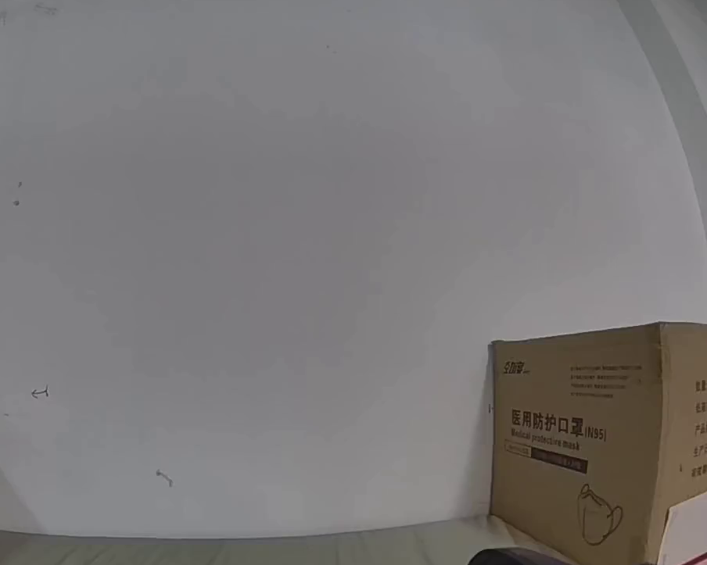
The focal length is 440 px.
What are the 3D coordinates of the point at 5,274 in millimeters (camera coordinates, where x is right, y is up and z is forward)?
(-920, 51, 939)

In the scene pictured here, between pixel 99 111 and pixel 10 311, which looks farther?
pixel 99 111

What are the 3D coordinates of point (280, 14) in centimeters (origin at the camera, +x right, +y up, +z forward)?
(-17.8, 91.3, 134.7)

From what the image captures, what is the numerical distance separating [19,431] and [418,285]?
1168mm

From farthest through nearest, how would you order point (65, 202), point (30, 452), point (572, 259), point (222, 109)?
point (572, 259) → point (222, 109) → point (65, 202) → point (30, 452)

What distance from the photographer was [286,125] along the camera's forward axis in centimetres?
125.5

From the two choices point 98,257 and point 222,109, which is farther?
point 222,109

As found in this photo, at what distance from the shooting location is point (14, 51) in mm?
1069

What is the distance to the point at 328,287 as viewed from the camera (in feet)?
3.902

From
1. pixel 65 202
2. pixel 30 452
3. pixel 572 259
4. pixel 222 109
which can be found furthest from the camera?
pixel 572 259

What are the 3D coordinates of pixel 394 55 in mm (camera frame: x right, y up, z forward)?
(183, 762, 1424)

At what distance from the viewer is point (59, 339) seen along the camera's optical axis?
3.127 feet

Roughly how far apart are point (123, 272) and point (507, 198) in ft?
3.892

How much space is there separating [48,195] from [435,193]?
3.677ft

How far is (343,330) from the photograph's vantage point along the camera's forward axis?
1.179 meters

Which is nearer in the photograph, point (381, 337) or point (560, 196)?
point (381, 337)

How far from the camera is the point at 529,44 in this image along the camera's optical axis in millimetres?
1638

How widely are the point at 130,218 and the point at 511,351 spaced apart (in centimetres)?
109.5

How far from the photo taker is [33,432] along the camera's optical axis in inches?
34.70

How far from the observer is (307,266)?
1.185 metres

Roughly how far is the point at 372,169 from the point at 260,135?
33.6 cm

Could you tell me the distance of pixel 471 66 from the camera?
150.9 cm

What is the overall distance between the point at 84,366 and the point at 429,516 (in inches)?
40.84
